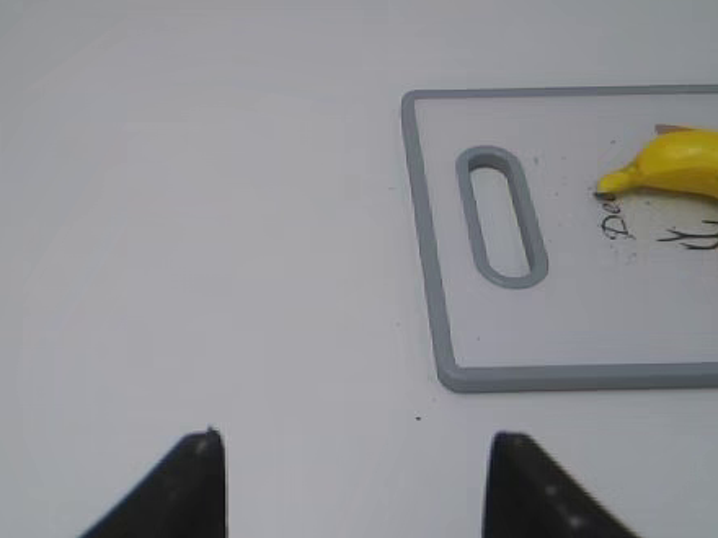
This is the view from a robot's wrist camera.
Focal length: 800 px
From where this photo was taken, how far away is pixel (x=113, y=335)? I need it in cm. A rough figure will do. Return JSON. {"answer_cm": 41}
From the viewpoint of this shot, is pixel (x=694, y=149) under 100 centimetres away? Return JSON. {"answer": true}
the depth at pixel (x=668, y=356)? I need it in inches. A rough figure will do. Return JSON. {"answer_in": 16}
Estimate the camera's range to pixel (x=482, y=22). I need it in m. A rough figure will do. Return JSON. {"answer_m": 0.60}
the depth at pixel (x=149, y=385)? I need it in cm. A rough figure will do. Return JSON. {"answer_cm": 39}
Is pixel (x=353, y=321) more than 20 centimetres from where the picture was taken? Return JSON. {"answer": true}
